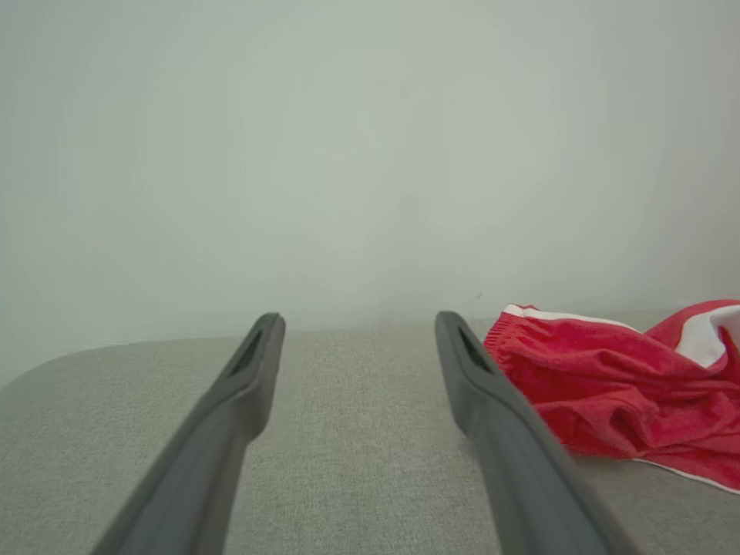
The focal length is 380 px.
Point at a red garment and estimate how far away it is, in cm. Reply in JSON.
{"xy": [705, 398], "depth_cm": 23.8}
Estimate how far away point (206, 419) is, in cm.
7.2
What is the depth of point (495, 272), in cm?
69.8
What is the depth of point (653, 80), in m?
0.579
